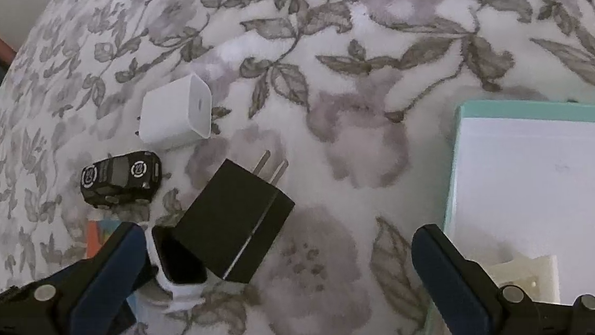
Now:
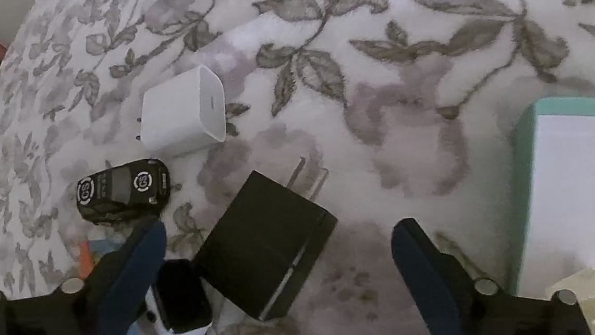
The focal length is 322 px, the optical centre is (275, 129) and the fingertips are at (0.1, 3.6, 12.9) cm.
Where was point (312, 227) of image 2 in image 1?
[268, 204]
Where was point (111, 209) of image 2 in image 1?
[111, 192]
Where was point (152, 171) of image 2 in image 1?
[147, 161]
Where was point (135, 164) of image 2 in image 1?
[133, 154]
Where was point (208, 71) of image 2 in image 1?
[198, 78]
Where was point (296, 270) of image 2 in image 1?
[254, 243]
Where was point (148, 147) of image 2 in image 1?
[145, 141]
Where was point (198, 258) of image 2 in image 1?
[177, 234]
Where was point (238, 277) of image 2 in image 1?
[208, 250]
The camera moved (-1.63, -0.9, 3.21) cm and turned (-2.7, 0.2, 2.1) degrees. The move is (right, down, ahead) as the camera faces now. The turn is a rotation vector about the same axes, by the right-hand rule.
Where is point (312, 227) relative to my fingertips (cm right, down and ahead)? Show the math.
Same point in image 1: (268, 204)
Lens distortion: small
With the camera's turn undone = (268, 204) rotated by (2.7, -0.2, -2.1) degrees = (269, 188)
Disparity in x = 269 - 312 = -43 px
Pixels from centre = 269 - 275 = -6 px
Depth = (focal length * move right - pixels from centre * move ahead) / disparity = (322 * (-1.63) - (-6) * 3.21) / (-43) = (-524.86 - (-19.26)) / (-43) = -505.6 / (-43) = 11.8 cm
Right of the camera = (x - centre x) * depth / focal length = (312 - 275) * 11.8 / 322 = 1.4 cm
Down from the camera = (y - centre y) * depth / focal length = (227 - 129) * 11.8 / 322 = 3.6 cm
From the fingertips = (right, down, depth) - fingertips = (1.4, 3.6, 11.8) - (0.1, 3.6, 12.9) = (1.3, 0.0, -1.1) cm
Would closing now pinch that exact spot? yes
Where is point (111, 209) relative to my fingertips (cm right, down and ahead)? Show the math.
Same point in image 1: (111, 192)
Lens distortion: significant, but it mostly cancels in the depth
With the camera's turn undone = (111, 192) rotated by (2.7, -0.2, -2.1) degrees = (113, 182)
Disparity in y = 182 - 209 = -27 px
Pixels from centre = 182 - 129 = 53 px
Depth = (focal length * move down - pixels from centre * move ahead) / disparity = (322 * (-0.9) - 53 * 3.21) / (-27) = (-289.8 - 170.13) / (-27) = -459.93 / (-27) = 17.0 cm
Right of the camera: about -9.8 cm
Down from the camera: about 4.8 cm
From the fingertips = (right, down, depth) - fingertips = (-9.8, 4.8, 17.0) - (0.1, 3.6, 12.9) = (-9.9, 1.2, 4.1) cm
Would closing now pinch that exact spot? no
